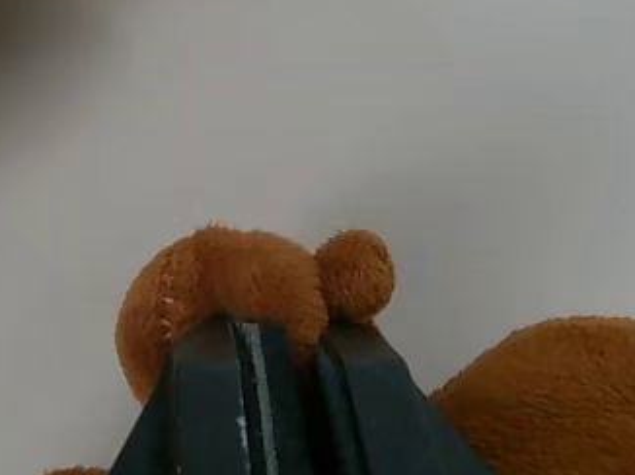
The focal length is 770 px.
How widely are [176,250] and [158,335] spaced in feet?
0.040

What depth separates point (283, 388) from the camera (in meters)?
0.075

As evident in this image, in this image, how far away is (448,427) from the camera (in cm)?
7.4

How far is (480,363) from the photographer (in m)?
0.115

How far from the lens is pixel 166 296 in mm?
92

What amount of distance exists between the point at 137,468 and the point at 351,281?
4.0 cm

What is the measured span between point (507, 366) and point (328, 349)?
0.117 ft

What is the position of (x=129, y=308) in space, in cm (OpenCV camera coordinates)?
(-2.5, 0.9, 9.8)

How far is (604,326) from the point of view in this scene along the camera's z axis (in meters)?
0.115

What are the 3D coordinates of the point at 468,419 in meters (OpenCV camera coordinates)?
(0.019, 0.024, 0.105)

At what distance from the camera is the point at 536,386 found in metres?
0.105

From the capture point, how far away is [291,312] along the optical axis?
0.090 meters

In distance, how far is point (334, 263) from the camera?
101 mm

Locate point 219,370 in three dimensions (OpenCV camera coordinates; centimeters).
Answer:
(-1.0, 1.3, 7.5)

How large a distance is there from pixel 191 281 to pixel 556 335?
52 mm

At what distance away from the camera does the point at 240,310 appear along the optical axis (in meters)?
0.090
